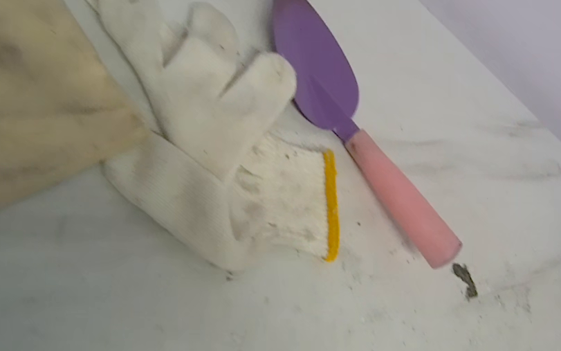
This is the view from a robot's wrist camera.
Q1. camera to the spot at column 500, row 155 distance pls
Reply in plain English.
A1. Approximately 469 millimetres.

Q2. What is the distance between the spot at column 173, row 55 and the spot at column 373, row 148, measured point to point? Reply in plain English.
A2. Around 142 millimetres.

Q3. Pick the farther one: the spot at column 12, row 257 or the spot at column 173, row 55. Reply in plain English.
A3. It's the spot at column 173, row 55.

